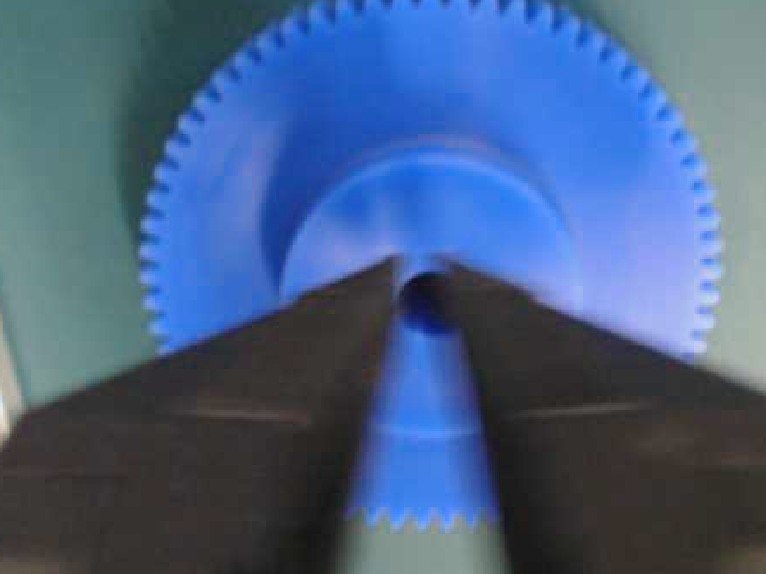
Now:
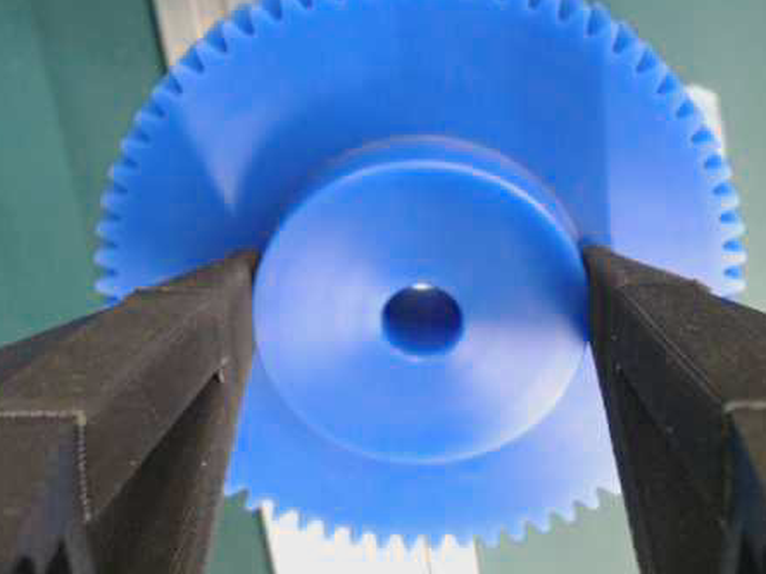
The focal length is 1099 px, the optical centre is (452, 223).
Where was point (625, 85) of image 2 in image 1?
moved
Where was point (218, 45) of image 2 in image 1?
moved
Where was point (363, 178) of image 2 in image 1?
moved
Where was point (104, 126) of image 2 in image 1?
out of view
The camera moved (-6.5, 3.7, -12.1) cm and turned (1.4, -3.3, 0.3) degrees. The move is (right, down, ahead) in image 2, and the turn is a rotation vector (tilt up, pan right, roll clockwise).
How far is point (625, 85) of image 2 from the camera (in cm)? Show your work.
Match in image 1: it moved, so can't triangulate
Depth by eye ≈ 16.0 cm
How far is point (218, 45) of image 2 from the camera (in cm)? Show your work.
Match in image 1: it moved, so can't triangulate
Depth by eye ≈ 16.0 cm
